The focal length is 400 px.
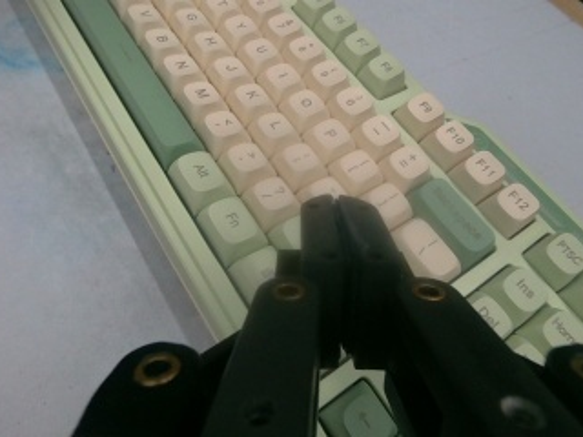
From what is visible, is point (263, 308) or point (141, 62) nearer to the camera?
point (263, 308)

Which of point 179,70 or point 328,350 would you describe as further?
point 179,70

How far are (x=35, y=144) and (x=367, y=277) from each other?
0.16 meters

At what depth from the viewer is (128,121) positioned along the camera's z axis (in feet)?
0.53

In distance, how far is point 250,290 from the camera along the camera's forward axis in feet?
0.43

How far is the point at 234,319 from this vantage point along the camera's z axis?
126mm

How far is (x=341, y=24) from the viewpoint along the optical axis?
0.646 feet

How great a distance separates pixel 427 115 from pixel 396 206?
0.05 m

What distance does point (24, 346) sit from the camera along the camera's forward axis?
0.437ft

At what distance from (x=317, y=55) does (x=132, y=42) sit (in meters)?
0.08

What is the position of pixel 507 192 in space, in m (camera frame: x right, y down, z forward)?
(0.087, -0.011, 0.157)

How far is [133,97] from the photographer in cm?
16.1

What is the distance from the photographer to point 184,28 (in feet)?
0.61

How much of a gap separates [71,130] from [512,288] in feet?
0.64

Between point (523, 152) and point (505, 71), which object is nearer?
point (523, 152)

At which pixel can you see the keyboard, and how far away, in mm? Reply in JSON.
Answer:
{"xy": [283, 101], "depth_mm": 176}

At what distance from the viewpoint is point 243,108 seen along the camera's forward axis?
0.550 feet

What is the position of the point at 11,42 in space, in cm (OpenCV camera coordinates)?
(-14.0, -8.8, 20.1)
